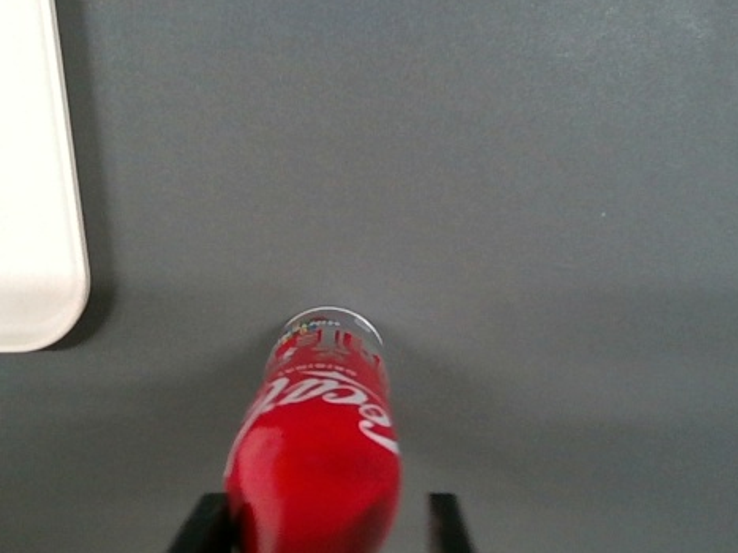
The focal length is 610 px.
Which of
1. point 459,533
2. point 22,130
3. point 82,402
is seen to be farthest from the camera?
point 82,402

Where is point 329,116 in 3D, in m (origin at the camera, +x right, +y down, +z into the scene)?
(-0.016, -0.066, 0.257)

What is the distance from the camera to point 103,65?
0.250 meters

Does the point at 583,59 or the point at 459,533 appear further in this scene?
the point at 583,59

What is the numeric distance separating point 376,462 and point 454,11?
190mm

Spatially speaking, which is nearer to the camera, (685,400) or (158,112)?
(158,112)

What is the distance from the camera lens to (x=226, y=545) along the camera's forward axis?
0.454ft

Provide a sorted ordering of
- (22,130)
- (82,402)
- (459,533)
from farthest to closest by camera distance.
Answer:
(82,402), (22,130), (459,533)

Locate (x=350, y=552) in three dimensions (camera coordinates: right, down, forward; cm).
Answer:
(-0.4, 5.7, 12.1)

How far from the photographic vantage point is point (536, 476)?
29.0cm

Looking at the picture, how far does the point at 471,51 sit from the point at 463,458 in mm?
182

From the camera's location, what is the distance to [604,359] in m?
0.280

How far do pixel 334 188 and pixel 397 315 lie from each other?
0.062 m

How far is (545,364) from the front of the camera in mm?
280

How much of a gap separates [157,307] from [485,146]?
15.9cm

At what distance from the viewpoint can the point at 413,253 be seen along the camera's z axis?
0.268m

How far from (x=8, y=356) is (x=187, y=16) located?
0.552 feet

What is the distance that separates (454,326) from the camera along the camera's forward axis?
0.275 meters

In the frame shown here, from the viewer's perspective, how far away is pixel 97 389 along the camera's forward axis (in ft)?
0.899

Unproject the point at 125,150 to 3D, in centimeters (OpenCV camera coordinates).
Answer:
(-10.2, -5.2, 25.6)

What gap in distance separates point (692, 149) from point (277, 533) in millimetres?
239

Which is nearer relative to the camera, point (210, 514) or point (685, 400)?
point (210, 514)

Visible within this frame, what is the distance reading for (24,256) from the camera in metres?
0.261
